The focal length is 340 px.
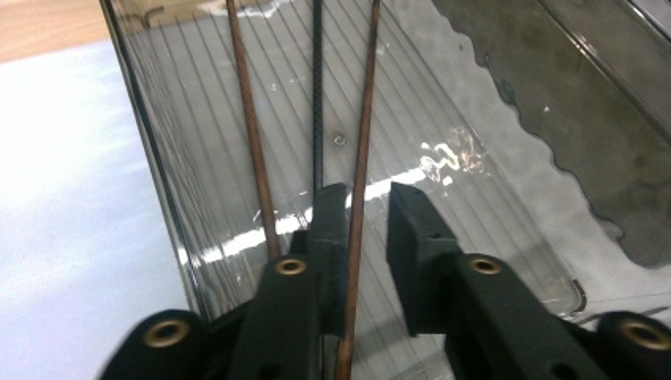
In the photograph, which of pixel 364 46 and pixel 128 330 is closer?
pixel 128 330

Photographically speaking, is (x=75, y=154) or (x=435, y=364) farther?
(x=75, y=154)

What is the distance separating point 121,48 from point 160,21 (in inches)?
4.77

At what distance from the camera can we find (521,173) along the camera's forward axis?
0.176 metres

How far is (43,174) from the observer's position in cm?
16.4

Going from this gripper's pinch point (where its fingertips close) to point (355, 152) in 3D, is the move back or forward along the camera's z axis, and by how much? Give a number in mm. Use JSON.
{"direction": "forward", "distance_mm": 70}

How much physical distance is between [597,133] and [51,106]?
0.255 m

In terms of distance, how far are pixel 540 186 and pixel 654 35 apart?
7.2 centimetres

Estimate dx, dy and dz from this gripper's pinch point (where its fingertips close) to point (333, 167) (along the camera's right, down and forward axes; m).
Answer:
(-0.011, -0.019, 0.066)

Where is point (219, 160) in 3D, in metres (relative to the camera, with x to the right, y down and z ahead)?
(-0.059, -0.015, 0.175)

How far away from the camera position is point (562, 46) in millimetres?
133

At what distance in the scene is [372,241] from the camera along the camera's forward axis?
0.166 meters

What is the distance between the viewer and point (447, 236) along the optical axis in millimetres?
78

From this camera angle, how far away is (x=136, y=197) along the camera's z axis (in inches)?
6.46

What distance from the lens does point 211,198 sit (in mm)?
167

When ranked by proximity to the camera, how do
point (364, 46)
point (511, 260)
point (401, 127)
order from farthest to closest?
point (364, 46), point (401, 127), point (511, 260)

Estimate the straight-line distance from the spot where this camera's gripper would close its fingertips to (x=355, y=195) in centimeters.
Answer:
6.0

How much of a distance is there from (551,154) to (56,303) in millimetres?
226

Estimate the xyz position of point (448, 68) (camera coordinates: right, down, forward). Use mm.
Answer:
(65, -70, 197)

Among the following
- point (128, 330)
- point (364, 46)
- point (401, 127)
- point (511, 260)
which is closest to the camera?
point (128, 330)

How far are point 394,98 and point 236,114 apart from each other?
9.0 centimetres

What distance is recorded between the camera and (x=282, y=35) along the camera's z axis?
21.1cm

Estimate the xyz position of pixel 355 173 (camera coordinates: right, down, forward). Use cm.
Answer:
(1.0, -0.9, 17.9)

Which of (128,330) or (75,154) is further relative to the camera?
(75,154)

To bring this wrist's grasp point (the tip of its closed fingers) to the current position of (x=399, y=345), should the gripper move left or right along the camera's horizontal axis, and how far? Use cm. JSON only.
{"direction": "right", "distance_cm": 1.8}

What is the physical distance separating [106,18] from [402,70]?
15.2 centimetres

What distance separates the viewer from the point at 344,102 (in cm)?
19.6
